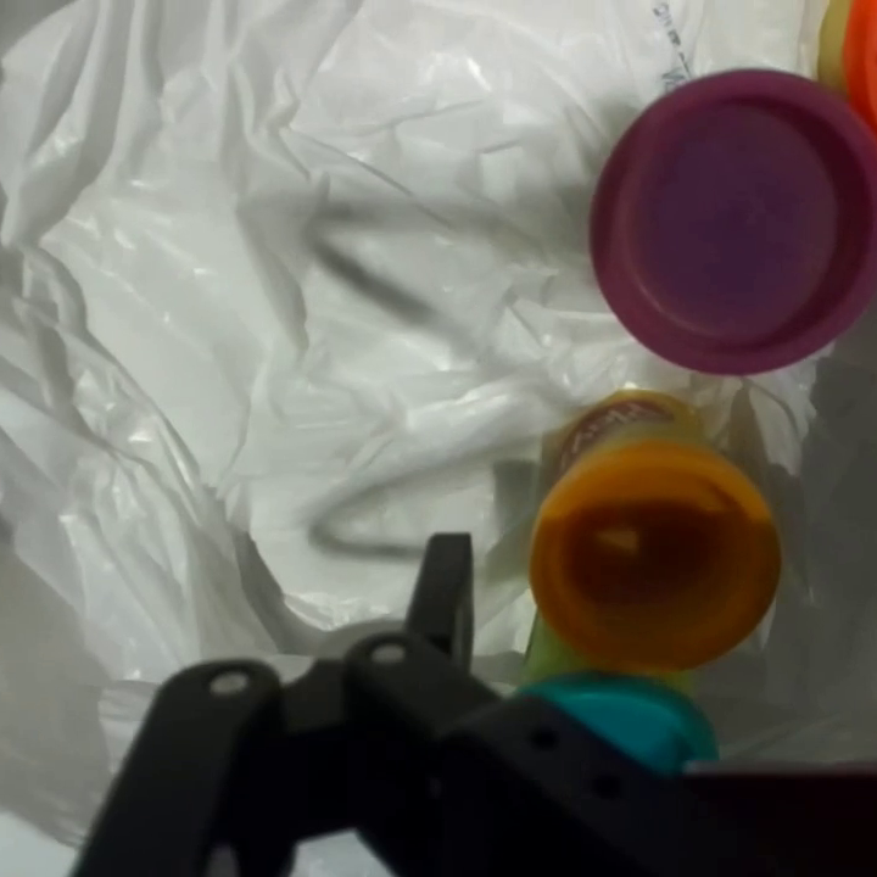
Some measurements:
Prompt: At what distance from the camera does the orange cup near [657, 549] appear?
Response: Approximately 0.182 m.

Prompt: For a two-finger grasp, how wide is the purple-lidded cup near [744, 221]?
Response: Approximately 0.050 m.

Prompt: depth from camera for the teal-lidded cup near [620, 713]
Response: Approximately 0.184 m.

